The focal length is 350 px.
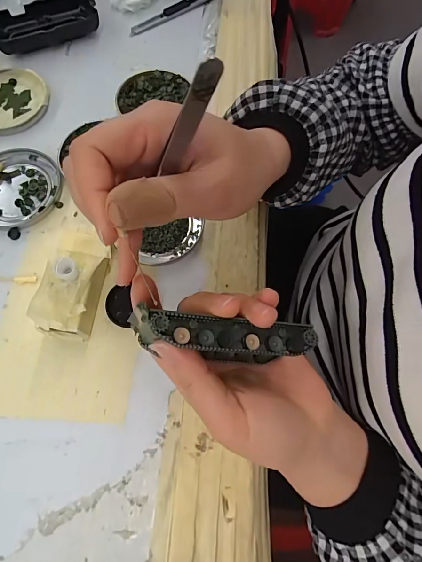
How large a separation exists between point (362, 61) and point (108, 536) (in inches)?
16.01

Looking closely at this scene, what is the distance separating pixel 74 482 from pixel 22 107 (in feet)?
1.078

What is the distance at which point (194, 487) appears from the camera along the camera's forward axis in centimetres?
24.3

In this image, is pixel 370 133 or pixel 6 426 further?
pixel 370 133

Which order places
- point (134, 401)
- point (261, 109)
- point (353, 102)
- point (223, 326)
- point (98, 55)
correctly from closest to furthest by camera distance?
1. point (223, 326)
2. point (261, 109)
3. point (134, 401)
4. point (353, 102)
5. point (98, 55)

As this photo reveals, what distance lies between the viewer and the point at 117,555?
0.231 meters

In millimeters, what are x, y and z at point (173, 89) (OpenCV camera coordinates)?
(-38, -197, 329)

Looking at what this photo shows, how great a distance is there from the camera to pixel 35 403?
249mm

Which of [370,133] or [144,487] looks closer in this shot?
[144,487]

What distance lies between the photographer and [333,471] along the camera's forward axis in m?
0.223

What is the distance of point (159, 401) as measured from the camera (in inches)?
10.05

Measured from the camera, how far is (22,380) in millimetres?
252

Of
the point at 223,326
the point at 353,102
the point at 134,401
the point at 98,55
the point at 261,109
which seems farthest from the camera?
the point at 98,55

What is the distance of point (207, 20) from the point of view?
1.233 ft

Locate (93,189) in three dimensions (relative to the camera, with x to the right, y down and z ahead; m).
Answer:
(-0.050, -0.040, 0.141)

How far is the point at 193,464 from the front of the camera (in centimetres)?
24.7

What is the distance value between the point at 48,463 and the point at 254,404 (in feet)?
0.481

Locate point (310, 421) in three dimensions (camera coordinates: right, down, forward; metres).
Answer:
(0.056, 0.078, 0.216)

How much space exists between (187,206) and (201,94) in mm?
51

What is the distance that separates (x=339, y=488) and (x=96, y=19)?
0.454 metres

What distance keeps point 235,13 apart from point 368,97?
20.9cm

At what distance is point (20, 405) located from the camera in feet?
0.813

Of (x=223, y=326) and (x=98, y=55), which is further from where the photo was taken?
(x=98, y=55)
